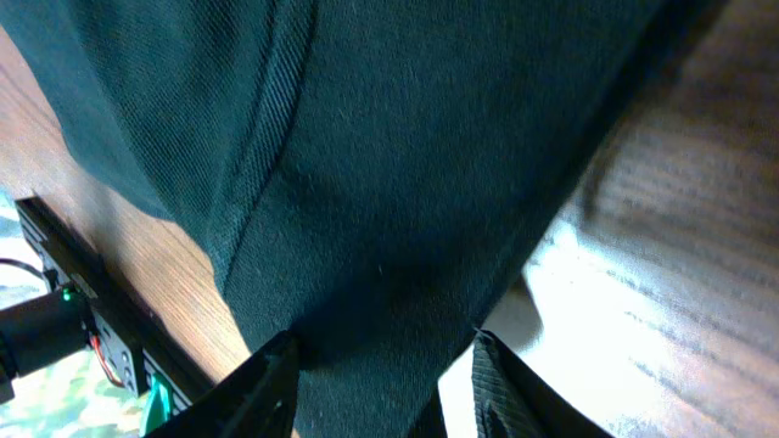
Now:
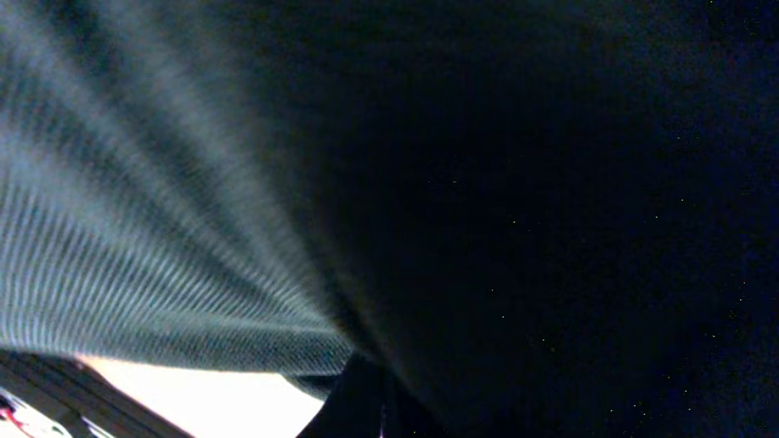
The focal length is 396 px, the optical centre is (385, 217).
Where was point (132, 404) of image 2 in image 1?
[177, 349]
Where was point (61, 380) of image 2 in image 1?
[137, 321]
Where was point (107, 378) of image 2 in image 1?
[167, 325]
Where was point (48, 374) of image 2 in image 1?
[130, 315]
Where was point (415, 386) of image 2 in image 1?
on the gripper
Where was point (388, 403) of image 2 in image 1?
on the gripper
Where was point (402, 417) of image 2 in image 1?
on the gripper
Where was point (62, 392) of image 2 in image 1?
[136, 329]
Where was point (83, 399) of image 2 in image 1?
[147, 338]
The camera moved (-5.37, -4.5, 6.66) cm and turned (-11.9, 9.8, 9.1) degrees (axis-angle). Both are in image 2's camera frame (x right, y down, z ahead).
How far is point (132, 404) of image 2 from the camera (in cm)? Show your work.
In image 1: (177, 349)
Lens distortion: small
With the camera's turn undone = (177, 349) rotated by (11.9, -9.8, -9.1) degrees = (116, 309)
Disparity in y = 309 - 404 = -95 px
Pixels from centre = 309 - 217 = 92 px
Depth = (focal length * move down - pixels from centre * move ahead) / disparity = (396 * (-4.5) - 92 * 6.66) / (-95) = (-1782 - 612.72) / (-95) = -2394.72 / (-95) = 25.2 cm
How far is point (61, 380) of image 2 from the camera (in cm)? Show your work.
In image 1: (137, 321)
Lens distortion: small
With the camera's turn undone = (137, 321) rotated by (11.9, -9.8, -9.1) degrees = (61, 290)
Disparity in y = 290 - 380 = -90 px
Pixels from centre = 290 - 217 = 73 px
Depth = (focal length * move down - pixels from centre * move ahead) / disparity = (396 * (-4.5) - 73 * 6.66) / (-90) = (-1782 - 486.18) / (-90) = -2268.18 / (-90) = 25.2 cm
